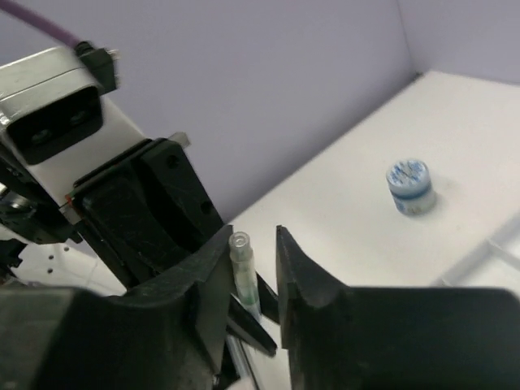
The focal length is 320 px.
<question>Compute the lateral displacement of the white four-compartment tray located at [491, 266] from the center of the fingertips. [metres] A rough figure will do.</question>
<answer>Right by 0.30 m</answer>
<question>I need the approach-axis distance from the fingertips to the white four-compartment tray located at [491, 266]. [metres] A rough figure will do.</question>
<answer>Approx. 0.11 m</answer>
